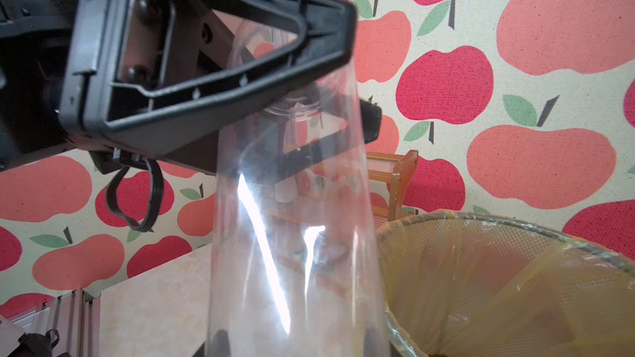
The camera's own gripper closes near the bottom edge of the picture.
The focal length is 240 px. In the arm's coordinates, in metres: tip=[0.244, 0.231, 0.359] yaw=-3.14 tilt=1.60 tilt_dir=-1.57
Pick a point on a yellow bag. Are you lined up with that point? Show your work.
Yellow bag: pixel (504, 295)
Spot straight below the gripper: below the image
Error right in the image: about 0.258 m
Error up in the image: about 0.172 m
Image right, in the arm's axes = (cos(yaw), sin(yaw)) = (cos(-3.14), sin(-3.14)) = (-1.000, -0.002)
Image up, in the arm's axes = (-sin(yaw), cos(yaw)) = (0.002, -1.000)
Move = error right * image right + error up * image up = 0.258 * (-1.000, -0.002) + 0.172 * (0.002, -1.000) = (-0.258, -0.173) m
New position = tip + move = (0.244, 0.231) + (-0.258, -0.173) = (-0.014, 0.058) m
Length of the move = sqrt((-0.258)^2 + (-0.173)^2) = 0.311 m
Lined up (within 0.02 m)? 0.311 >= 0.02, so no
